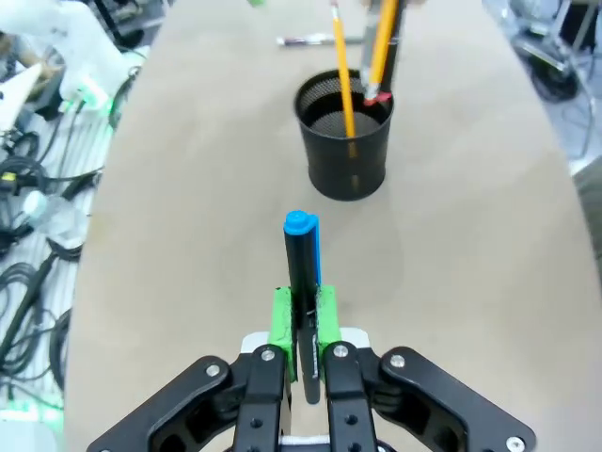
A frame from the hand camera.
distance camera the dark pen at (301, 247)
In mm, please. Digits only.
117
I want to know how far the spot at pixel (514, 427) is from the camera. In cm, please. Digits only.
6.2
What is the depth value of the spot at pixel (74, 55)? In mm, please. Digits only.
529
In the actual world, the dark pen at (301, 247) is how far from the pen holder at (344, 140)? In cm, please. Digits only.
15.9
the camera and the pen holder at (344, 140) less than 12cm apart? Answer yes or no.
no
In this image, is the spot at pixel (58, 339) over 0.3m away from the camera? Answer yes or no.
yes
